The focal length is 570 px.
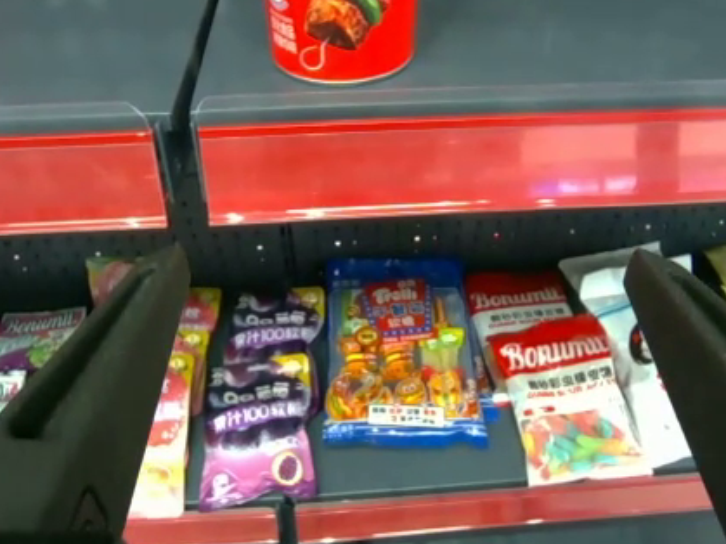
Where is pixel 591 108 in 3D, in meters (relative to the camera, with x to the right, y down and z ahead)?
(0.108, -0.077, 0.266)

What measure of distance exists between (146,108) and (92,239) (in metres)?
0.48

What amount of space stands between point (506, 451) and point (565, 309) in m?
0.18

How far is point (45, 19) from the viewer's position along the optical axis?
325 millimetres

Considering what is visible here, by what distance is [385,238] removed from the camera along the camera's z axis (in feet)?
2.26

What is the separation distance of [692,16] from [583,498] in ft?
1.40

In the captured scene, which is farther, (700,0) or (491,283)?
(491,283)

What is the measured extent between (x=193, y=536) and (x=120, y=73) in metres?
0.41

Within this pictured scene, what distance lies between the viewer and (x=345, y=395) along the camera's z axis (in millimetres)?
565

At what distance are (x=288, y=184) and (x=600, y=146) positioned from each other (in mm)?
153

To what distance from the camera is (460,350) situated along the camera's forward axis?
0.60 metres

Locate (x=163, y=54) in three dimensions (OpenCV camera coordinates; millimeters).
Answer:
(-102, -112, 293)

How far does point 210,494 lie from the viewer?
0.51 metres

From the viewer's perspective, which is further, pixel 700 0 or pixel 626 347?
pixel 626 347

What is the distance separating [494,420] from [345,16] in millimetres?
437

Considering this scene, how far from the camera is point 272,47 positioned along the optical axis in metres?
0.28

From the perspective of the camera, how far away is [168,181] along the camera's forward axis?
27.2 centimetres

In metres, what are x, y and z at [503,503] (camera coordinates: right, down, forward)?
(0.135, 0.222, 0.530)

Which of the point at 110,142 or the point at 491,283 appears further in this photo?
the point at 491,283

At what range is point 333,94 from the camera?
265 mm

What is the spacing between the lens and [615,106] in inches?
10.50
